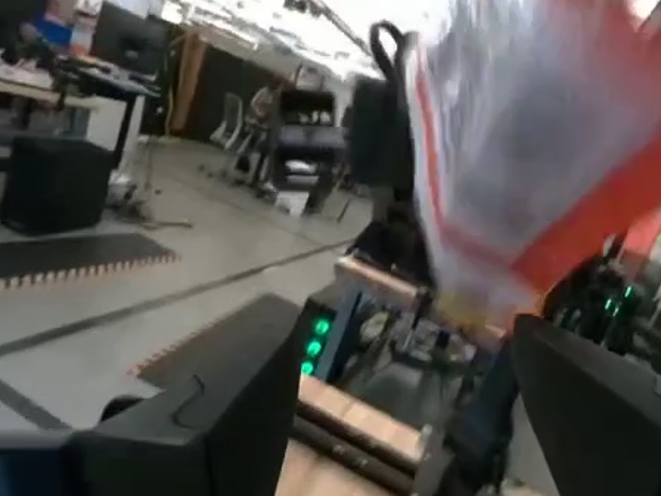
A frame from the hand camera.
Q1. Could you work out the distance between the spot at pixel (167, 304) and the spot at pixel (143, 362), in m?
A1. 0.65 m

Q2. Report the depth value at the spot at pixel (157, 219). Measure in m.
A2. 4.27 m

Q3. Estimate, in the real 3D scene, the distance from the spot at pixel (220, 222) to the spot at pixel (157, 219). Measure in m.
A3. 0.76 m

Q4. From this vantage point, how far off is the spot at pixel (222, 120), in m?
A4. 5.83 m

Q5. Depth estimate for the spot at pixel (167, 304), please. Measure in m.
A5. 2.92 m

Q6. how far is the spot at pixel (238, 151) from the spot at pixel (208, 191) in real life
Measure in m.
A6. 0.67 m

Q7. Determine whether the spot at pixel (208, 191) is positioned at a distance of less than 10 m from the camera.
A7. Yes

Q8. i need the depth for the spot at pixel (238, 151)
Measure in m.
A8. 6.01 m

